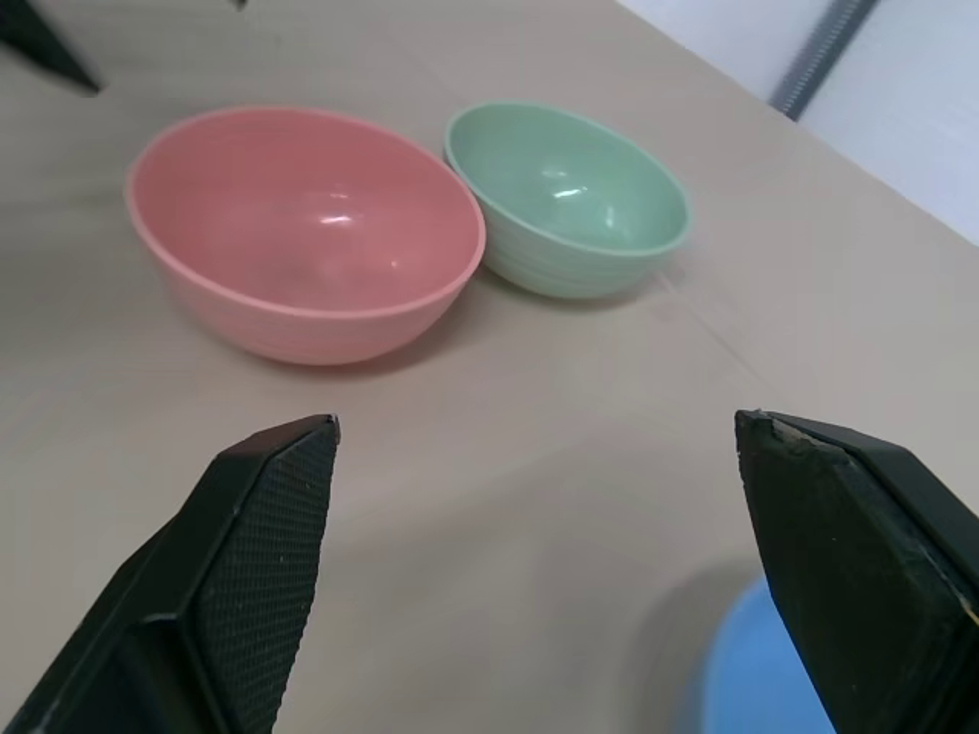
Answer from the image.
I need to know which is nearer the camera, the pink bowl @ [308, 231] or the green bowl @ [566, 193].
The pink bowl.
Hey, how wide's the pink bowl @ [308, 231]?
12.8 centimeters.
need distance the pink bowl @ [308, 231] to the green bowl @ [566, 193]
16.7 centimeters.
